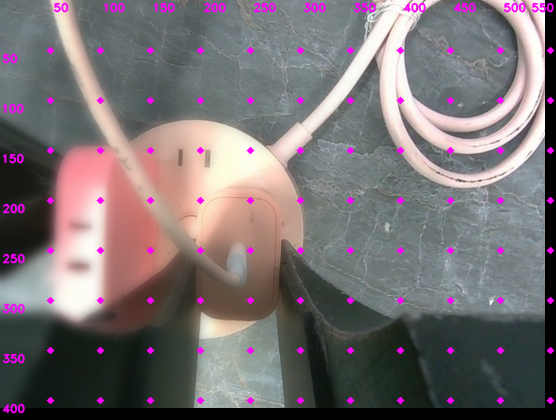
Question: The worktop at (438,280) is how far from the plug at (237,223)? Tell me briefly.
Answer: I'd say 14.4 centimeters.

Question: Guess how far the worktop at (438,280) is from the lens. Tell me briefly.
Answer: Maybe 21.1 centimeters.

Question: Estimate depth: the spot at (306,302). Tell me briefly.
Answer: 8.6 centimeters.

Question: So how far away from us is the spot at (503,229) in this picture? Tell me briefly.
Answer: Close to 21.0 centimeters.

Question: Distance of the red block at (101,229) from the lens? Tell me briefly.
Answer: 10.9 centimeters.

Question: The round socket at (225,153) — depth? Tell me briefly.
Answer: Looks like 15.9 centimeters.

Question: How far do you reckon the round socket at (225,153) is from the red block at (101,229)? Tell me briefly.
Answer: roughly 6.6 centimeters

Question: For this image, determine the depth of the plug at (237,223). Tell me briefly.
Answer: Roughly 11.7 centimeters.

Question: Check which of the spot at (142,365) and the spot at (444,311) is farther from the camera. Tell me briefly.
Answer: The spot at (444,311) is more distant.

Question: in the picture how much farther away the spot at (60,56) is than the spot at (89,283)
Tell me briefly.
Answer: Something like 7.3 centimeters.

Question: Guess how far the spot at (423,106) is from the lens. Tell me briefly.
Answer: Its depth is about 19.5 centimeters.

